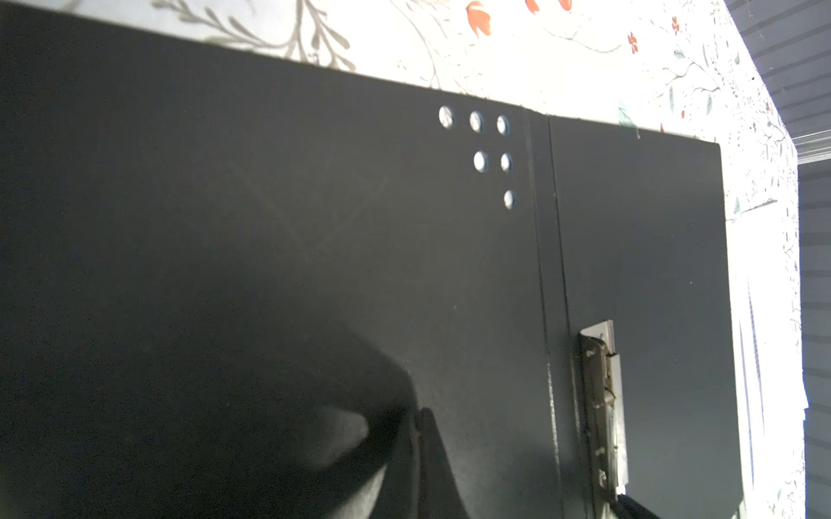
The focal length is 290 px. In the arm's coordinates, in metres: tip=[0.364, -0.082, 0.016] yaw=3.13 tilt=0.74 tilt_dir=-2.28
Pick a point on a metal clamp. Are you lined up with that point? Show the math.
Metal clamp: pixel (603, 405)
Where the gripper would land, going straight down: (409, 424)
Gap right in the picture ≈ 0.109 m
Gap up in the picture ≈ -0.014 m (as if seen from straight overhead; perspective puts the point's pixel above the landing spot)
Picture right, in the arm's axes = (cos(yaw), sin(yaw)) = (cos(3.13), sin(3.13)) = (-1.000, 0.012)
Picture up, in the arm's axes = (-sin(yaw), cos(yaw)) = (-0.012, -1.000)
Move = gap right × picture right + gap up × picture up = 0.109 × (-1.000, 0.012) + (-0.014) × (-0.012, -1.000) = (-0.109, 0.015) m
New position = tip + move = (0.364, -0.082) + (-0.109, 0.015) = (0.255, -0.067) m
Length of the move = √((-0.109)² + 0.015²) = 0.110 m
Lined up (within 0.02 m)? 0.110 ≥ 0.02, so no
